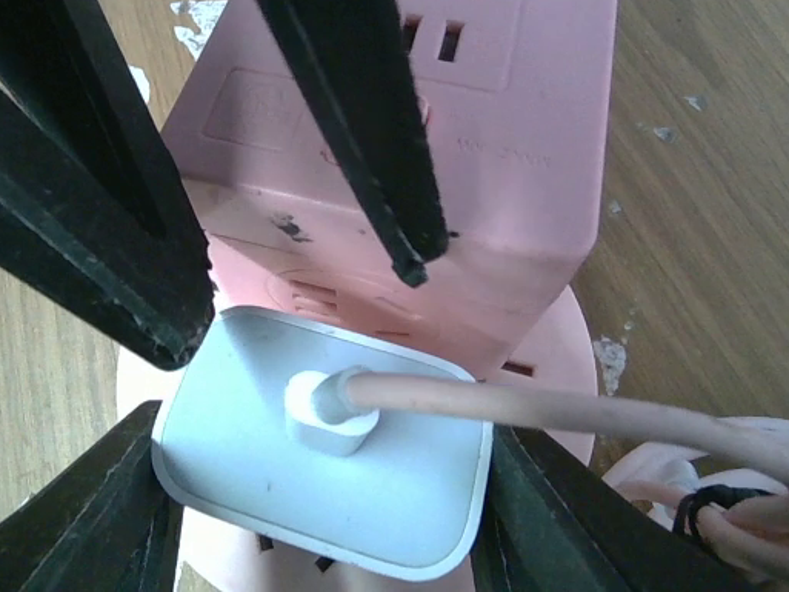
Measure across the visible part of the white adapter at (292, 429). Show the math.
True size ≈ 4.1 cm
Edge pixels: (174, 393), (484, 489)
Apparent size = √((484 − 174)² + (489 − 393)²) = 325 px
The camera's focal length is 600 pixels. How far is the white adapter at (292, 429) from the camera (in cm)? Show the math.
Distance = focal length × true size / apparent size = 600 × 4.1 / 325 = 7.6 cm
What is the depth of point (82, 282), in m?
0.059
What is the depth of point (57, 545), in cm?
5.9
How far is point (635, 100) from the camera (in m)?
0.178
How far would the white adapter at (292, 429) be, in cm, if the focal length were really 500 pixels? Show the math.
Distance = focal length × true size / apparent size = 500 × 4.1 / 325 = 6.3 cm
